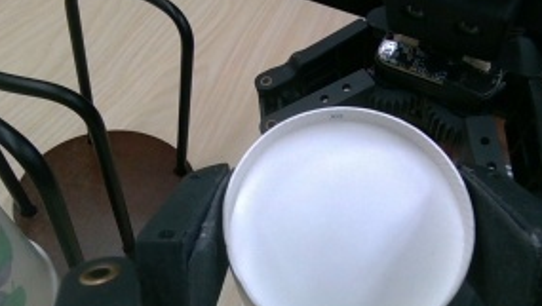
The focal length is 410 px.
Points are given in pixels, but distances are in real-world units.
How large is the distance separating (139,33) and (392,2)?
31.6cm

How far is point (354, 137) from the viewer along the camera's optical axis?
0.088 meters

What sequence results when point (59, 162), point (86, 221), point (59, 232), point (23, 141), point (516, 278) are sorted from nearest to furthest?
point (516, 278) < point (23, 141) < point (59, 232) < point (86, 221) < point (59, 162)

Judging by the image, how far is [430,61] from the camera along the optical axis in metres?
0.158

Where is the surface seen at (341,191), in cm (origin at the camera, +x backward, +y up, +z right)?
(-8.4, -0.8, 1.5)

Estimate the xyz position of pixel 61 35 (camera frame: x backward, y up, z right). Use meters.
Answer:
(-0.389, 0.106, -0.187)

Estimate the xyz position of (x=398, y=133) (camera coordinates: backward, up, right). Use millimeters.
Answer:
(-87, 4, 27)

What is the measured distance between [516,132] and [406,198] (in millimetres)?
92

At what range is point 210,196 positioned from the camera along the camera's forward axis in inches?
3.38

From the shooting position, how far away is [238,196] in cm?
8.6

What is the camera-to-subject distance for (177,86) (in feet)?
1.201

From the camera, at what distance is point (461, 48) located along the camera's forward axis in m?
0.152

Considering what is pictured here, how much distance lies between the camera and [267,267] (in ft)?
0.262

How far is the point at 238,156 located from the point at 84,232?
12.0 cm

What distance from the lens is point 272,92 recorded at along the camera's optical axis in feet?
0.559

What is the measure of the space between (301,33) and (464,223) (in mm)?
407

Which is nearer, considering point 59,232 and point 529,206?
point 529,206

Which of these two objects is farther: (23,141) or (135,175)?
(135,175)

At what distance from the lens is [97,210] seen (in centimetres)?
25.8

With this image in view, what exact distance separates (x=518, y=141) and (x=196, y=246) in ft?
0.418

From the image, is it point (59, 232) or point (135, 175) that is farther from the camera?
point (135, 175)

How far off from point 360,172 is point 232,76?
314 mm

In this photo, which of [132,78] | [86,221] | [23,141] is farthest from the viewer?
[132,78]
